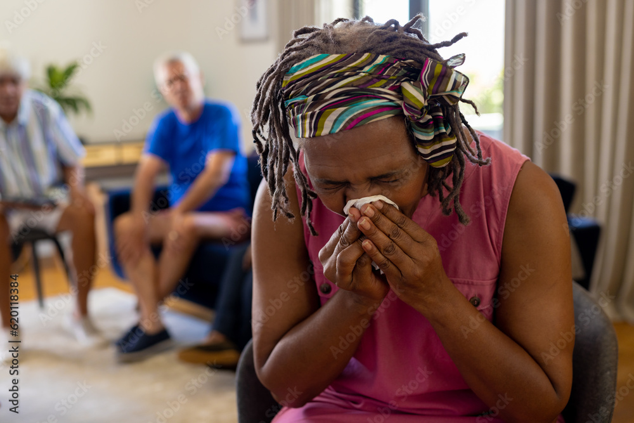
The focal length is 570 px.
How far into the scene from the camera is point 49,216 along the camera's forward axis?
10.1 feet

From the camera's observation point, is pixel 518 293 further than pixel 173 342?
No

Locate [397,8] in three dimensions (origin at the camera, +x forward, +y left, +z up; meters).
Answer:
(3.56, -0.51, 1.28)

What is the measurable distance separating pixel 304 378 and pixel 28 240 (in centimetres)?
260

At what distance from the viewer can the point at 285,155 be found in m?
0.89

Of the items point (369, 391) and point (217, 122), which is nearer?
point (369, 391)

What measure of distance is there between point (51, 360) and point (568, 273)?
2.47 meters

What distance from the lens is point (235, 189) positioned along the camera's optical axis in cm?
296

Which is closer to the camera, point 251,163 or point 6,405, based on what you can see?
point 6,405

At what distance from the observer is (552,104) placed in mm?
2945

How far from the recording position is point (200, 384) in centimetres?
230

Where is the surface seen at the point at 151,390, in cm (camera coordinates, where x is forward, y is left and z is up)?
(226, 66, -72)

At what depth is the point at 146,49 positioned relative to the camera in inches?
193

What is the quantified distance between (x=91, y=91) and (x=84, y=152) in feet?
5.54

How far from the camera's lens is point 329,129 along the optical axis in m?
0.74

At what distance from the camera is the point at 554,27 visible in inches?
112

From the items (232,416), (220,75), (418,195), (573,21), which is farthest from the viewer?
(220,75)

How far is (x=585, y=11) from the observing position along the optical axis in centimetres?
273

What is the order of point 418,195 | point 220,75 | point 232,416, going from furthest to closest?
point 220,75 → point 232,416 → point 418,195

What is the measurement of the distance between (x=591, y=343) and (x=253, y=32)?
4.34m

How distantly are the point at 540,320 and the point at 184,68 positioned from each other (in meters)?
2.52

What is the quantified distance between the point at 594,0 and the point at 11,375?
124 inches

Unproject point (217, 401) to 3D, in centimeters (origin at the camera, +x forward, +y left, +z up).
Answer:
(216, 38, -72)
